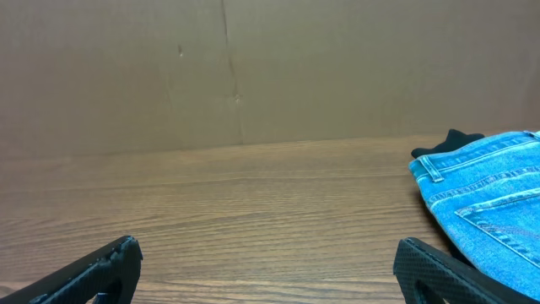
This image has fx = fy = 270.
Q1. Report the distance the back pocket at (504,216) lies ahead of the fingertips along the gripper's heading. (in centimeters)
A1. 17.4 cm

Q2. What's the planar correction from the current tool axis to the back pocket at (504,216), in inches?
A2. 10.4 in to the right, 4.7 in down

